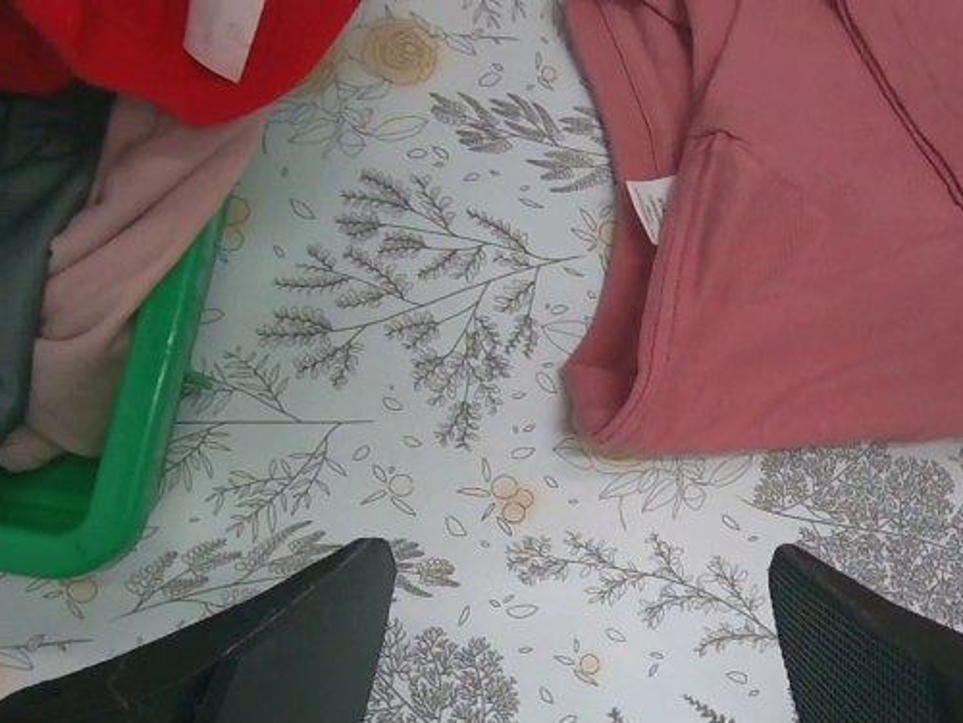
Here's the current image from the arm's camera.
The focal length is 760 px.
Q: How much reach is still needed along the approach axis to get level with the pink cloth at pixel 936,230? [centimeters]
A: 19.7 cm forward.
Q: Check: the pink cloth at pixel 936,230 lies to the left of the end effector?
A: No
